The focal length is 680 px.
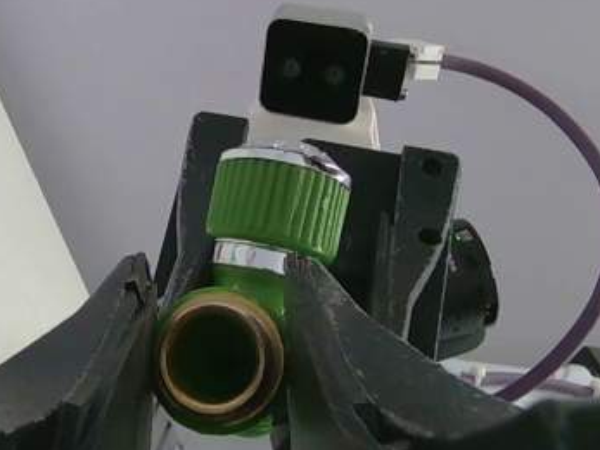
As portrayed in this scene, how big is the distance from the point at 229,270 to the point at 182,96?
60.8 cm

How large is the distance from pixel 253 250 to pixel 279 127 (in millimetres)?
110

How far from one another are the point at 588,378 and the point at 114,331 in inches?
17.50

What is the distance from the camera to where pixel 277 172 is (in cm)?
17.8

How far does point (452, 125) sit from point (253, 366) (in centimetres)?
64.0

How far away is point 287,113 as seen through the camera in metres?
0.28

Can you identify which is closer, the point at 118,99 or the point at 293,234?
the point at 293,234

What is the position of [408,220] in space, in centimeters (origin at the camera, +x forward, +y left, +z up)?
(23.0, -3.6, 0.2)

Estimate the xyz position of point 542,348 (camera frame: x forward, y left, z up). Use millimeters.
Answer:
(783, -265, -135)

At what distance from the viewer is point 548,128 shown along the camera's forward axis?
74.4 centimetres

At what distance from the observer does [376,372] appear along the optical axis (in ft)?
0.28

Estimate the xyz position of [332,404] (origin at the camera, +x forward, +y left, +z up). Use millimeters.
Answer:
(75, -3, -19)

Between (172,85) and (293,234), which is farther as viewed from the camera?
(172,85)

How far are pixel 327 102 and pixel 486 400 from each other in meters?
0.21

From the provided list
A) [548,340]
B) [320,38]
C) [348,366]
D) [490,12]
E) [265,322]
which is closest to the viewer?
[348,366]

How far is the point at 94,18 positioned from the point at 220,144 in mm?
565

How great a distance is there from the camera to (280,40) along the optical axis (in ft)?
0.88

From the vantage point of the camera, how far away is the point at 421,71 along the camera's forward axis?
0.28 metres

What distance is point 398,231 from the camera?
22.5cm

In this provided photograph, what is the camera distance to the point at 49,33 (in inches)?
28.98

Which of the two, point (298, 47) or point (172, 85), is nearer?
point (298, 47)

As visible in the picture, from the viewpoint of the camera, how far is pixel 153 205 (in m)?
0.77

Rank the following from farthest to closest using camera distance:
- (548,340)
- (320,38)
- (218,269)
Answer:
(548,340) > (320,38) > (218,269)
